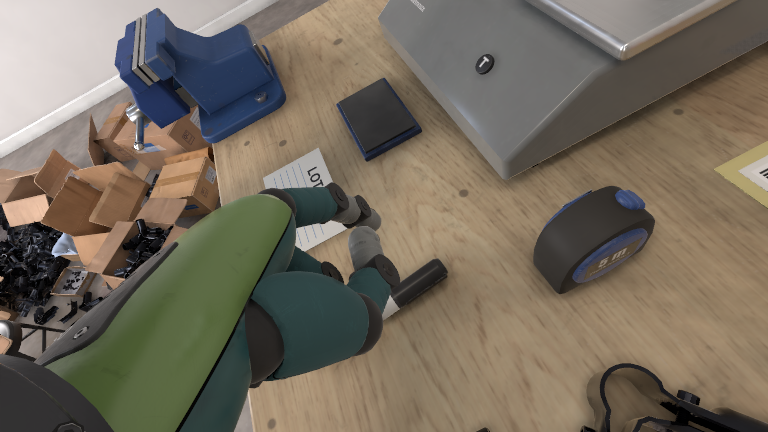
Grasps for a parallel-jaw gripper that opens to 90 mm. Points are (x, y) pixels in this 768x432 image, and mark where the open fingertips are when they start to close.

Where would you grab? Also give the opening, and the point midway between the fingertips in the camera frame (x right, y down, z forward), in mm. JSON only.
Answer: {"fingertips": [[559, 205], [625, 273]], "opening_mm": 62, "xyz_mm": [140, 14, 252]}

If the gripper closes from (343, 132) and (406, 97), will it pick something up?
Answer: Yes

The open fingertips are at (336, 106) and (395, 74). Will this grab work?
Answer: No

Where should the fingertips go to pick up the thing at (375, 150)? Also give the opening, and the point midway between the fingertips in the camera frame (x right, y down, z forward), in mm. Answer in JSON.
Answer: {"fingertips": [[343, 137], [410, 100]], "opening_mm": 90, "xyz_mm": [-8, -114, 433]}

